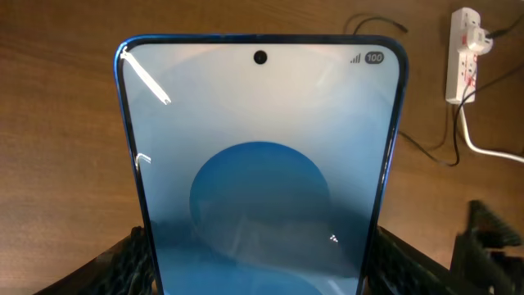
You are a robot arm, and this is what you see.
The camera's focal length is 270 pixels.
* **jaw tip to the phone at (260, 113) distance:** 49 millimeters
